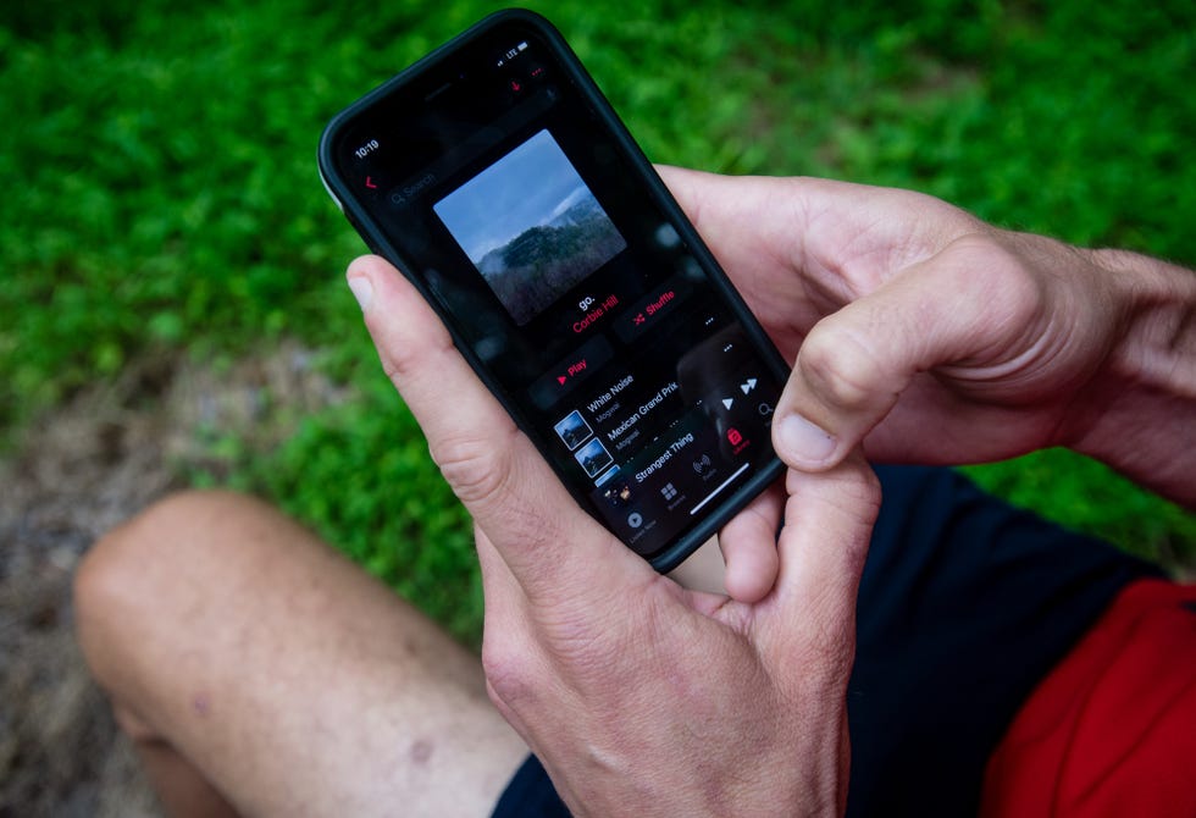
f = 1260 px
For the black smartphone, is its width over 6.4 inches?
[1] Yes
[2] No
Answer: 2
Longest visible extent of the black smartphone?
[1] 11.9 inches
[2] 5.6 inches
[3] 52.7 inches
[4] 25.0 inches
Answer: 2
